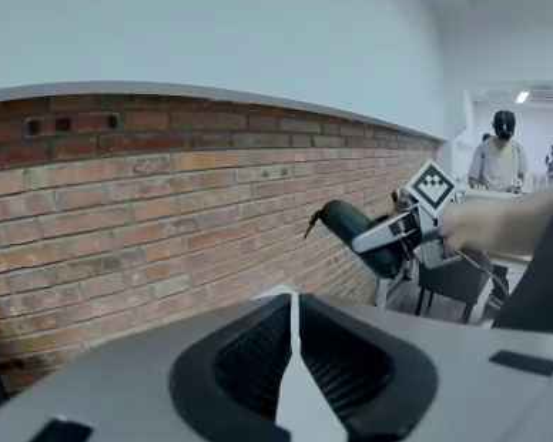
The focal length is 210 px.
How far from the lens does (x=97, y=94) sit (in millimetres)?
380

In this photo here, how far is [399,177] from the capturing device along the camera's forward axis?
1.502 meters

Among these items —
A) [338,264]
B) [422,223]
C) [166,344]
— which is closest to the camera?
[166,344]

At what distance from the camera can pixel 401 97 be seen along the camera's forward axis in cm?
103.2

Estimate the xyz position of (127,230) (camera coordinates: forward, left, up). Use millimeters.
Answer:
(507, 388, -33)

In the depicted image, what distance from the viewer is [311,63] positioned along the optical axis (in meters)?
0.575

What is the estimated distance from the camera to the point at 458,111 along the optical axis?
6.180ft

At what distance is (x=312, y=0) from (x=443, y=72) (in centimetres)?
246.8

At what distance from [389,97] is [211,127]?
948 mm

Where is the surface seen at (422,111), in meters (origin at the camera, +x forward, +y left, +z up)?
(1.326, -1.137, 0.821)

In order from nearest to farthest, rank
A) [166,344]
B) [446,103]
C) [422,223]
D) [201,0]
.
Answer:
[166,344] → [422,223] → [201,0] → [446,103]

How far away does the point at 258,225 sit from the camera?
2.505ft

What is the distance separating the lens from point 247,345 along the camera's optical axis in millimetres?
80

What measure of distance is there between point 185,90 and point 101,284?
53.9 centimetres

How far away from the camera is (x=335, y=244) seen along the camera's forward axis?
42.66 inches

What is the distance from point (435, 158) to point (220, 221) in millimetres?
2758

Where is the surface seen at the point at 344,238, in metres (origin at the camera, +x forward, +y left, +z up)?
(0.345, -0.111, -0.031)

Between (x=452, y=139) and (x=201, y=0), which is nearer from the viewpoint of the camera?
(x=201, y=0)

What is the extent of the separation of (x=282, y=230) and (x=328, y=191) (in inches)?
12.05

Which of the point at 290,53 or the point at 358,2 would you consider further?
the point at 358,2

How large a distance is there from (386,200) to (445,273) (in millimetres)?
612

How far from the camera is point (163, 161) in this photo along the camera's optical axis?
1.724 feet

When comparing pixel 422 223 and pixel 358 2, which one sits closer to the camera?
pixel 422 223
